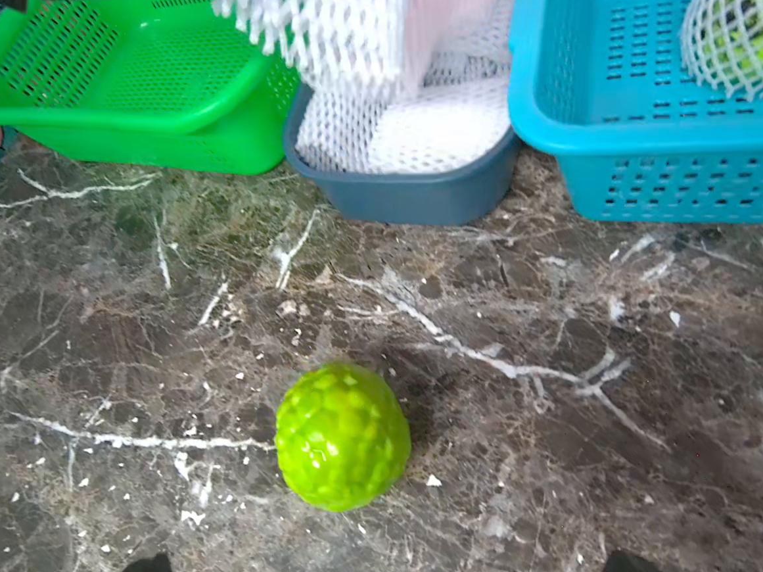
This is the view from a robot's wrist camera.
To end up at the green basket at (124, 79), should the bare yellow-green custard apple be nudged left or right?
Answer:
Left.
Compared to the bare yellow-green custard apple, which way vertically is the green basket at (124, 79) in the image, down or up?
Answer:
Up.
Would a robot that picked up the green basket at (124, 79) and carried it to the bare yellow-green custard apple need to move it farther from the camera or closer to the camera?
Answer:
Closer.
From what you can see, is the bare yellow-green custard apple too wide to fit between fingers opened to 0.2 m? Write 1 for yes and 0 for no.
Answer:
0
